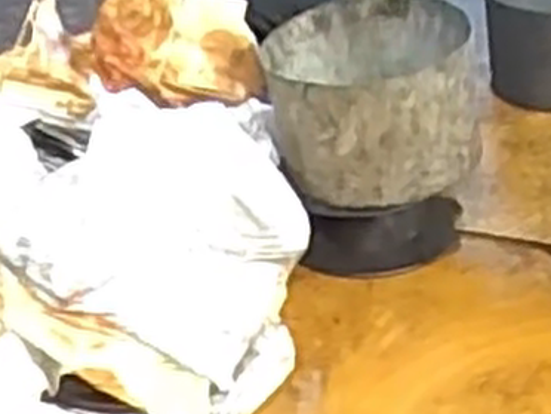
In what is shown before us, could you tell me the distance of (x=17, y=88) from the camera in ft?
5.088

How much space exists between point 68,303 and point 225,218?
0.713 ft

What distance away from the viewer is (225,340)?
1368mm

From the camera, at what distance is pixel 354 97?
1.428 m

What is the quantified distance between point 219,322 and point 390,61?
1.669 ft

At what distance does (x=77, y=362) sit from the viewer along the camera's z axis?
1.370 m

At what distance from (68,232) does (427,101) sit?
0.457 metres

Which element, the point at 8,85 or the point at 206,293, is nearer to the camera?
the point at 206,293

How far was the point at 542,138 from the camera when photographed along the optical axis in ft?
5.919

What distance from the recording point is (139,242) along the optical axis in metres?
1.386

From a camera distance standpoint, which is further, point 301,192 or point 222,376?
point 301,192

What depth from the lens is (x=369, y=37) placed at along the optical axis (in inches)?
65.31

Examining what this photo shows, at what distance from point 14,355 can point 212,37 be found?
542mm

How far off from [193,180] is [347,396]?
0.338 metres

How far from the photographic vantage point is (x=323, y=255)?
1619 mm

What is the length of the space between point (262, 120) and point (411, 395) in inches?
19.45

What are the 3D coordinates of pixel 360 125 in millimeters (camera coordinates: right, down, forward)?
(108, -103, 1450)

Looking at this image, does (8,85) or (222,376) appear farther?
(8,85)

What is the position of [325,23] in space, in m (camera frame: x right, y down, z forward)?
(0.073, -0.265, 1.665)

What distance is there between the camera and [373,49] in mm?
1657

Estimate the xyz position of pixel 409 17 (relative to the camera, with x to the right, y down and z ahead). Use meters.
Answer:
(0.193, -0.272, 1.641)
